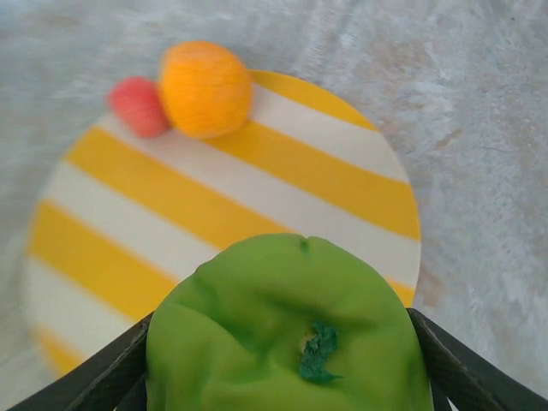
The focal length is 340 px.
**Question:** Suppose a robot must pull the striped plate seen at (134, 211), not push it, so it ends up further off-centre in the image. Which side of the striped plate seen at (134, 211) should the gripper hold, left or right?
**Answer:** Left

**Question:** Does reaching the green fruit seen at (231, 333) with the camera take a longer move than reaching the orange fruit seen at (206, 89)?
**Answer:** No

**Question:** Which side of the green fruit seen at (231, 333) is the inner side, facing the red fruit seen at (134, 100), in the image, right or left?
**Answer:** Left

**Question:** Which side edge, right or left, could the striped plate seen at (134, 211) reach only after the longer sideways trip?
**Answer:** Right

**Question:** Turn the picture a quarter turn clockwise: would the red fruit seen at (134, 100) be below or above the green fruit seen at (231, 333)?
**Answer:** Above

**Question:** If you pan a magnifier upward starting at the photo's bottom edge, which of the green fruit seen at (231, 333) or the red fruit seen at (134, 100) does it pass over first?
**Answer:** The green fruit

